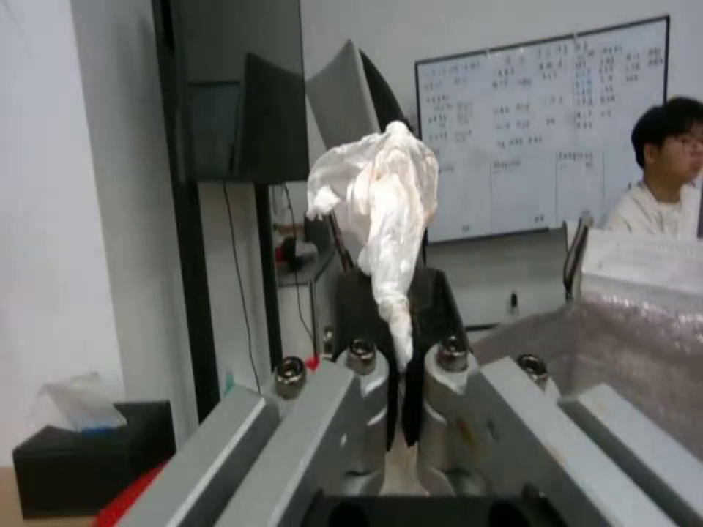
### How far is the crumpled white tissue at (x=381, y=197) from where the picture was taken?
0.11 m

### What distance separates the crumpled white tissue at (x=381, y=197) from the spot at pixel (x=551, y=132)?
2.81 m

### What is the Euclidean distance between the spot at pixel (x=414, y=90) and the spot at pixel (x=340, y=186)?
2.74 m

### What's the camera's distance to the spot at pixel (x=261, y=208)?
1.30 m

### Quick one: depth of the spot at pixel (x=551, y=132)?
2.46 m

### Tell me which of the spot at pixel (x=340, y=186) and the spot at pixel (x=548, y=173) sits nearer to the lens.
the spot at pixel (x=340, y=186)

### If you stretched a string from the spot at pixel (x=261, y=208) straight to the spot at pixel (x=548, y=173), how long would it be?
2.12 m

